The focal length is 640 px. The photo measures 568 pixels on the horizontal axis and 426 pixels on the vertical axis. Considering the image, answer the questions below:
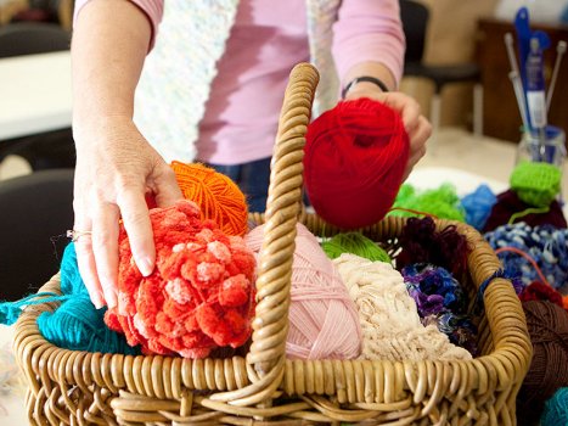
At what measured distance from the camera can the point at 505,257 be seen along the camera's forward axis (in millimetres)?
838

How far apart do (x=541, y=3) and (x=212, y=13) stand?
305 cm

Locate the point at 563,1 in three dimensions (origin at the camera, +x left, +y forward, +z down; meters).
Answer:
(-1.42, 3.35, -1.08)

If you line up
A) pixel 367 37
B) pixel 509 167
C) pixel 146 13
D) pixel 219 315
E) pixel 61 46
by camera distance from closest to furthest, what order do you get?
1. pixel 219 315
2. pixel 146 13
3. pixel 367 37
4. pixel 61 46
5. pixel 509 167

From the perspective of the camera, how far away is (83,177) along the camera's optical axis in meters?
0.55

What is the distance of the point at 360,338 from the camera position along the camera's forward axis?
21.3 inches

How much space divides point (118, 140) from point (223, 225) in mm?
124

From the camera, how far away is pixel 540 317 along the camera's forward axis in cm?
66

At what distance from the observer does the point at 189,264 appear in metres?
0.46

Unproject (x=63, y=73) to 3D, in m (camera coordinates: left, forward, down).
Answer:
(0.68, 1.93, -0.43)

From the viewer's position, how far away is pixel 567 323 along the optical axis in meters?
0.65

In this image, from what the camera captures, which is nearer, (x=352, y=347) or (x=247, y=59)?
(x=352, y=347)

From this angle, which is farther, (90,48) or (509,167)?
(509,167)

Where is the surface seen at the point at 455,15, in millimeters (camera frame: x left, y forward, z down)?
(-988, 3756, -1143)

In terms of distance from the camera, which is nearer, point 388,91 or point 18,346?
point 18,346

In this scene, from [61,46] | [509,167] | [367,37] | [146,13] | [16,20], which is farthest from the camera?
[16,20]

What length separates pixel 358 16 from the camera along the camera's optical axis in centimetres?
91

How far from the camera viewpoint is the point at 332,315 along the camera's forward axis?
0.52 metres

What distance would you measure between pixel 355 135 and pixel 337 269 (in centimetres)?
17

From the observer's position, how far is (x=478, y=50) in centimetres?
377

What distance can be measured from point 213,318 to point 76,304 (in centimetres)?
15

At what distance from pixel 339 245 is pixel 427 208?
300 mm

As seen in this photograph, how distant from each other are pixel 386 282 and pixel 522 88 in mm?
595
